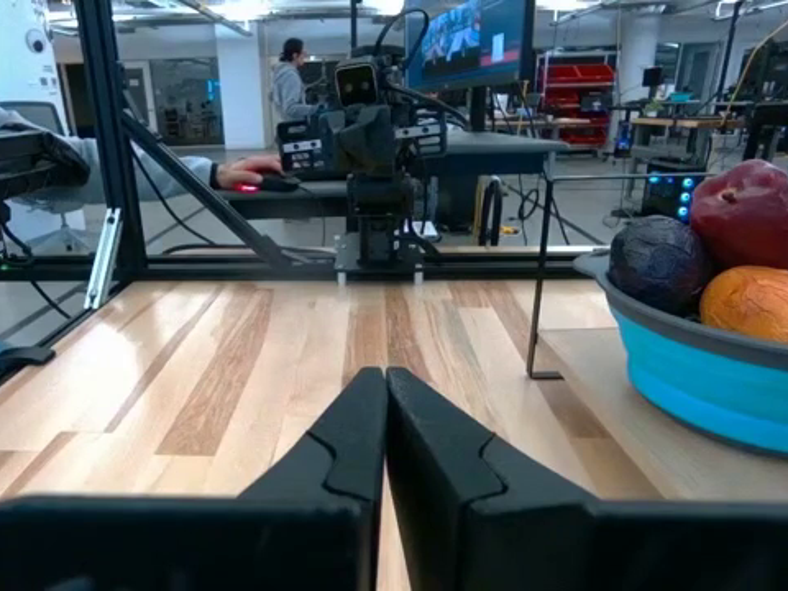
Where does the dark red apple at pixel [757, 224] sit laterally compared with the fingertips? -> Right 23.1 centimeters.
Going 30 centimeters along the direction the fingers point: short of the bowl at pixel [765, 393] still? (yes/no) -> No.
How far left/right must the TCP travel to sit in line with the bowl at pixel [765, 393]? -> Right 21.4 centimeters.
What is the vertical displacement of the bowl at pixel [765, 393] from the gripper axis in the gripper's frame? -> Down 8.7 centimeters.
